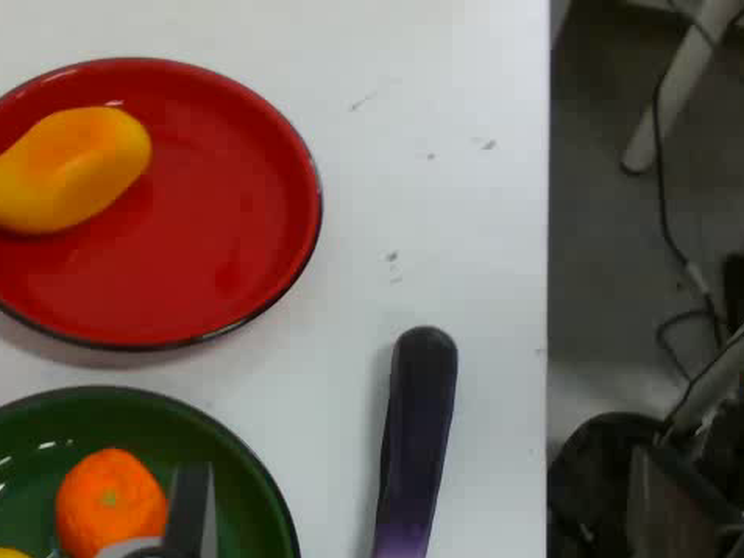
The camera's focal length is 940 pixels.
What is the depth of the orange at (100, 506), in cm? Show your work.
Real size ≈ 5.6 cm
Opposite edges: (56, 527), (155, 481)
Size in the image = sqrt((155 - 56)^2 + (527 - 481)^2) = 109 px
Depth = focal length * real size / size in the image = 940 * 5.6 / 109 = 48.3 cm
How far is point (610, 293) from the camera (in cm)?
144.3
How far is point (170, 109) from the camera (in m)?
0.680
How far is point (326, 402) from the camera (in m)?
0.583
